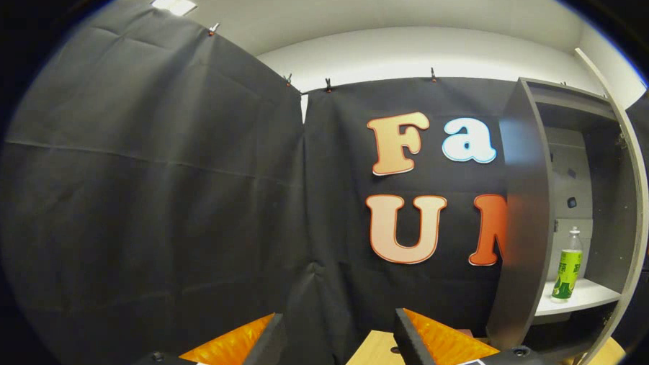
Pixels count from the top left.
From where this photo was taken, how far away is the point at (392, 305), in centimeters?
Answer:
~83.4 cm
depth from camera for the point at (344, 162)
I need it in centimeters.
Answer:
~107.2 cm
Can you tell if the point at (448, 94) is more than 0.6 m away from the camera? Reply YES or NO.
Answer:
YES
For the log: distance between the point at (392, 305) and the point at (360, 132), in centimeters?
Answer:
~90.8 cm
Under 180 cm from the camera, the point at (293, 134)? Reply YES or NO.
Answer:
YES
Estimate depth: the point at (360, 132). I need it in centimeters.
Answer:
~105.0 cm
